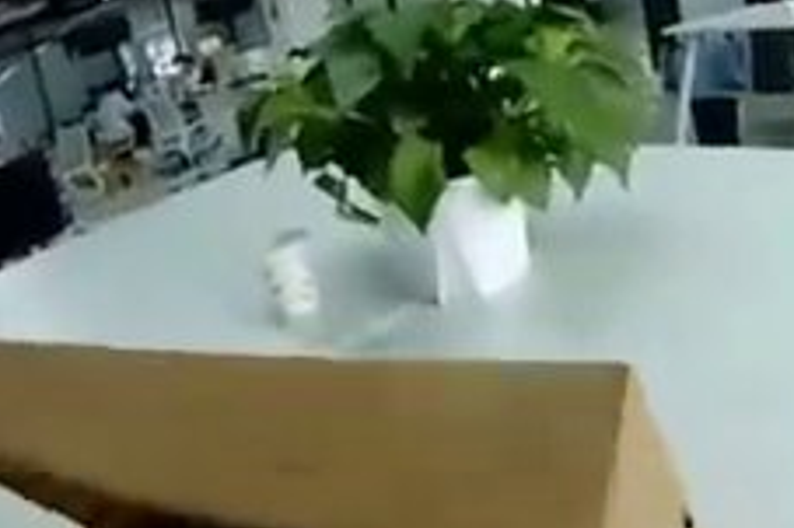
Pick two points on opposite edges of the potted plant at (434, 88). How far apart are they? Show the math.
Actual size ≈ 23.4 cm
Edges: (365, 15), (545, 206)
Size in pixels = √((545 − 365)² + (206 − 15)²) = 262 px
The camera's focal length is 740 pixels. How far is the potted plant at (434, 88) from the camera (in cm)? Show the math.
Depth = focal length × actual size ÷ size in pixels = 740 × 23.4 ÷ 262 = 66.1 cm
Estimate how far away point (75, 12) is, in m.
5.434
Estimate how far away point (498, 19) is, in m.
0.640
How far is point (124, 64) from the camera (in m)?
5.684
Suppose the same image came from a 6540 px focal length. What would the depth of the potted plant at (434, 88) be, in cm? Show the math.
Depth = focal length × actual size ÷ size in pixels = 6540 × 23.4 ÷ 262 = 584.1 cm
